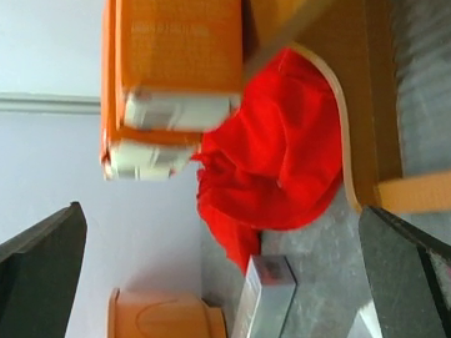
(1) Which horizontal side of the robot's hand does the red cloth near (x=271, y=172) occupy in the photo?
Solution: Right
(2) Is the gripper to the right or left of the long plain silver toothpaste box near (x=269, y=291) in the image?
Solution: Left
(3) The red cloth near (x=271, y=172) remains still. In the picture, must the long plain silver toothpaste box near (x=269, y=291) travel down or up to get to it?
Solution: Up
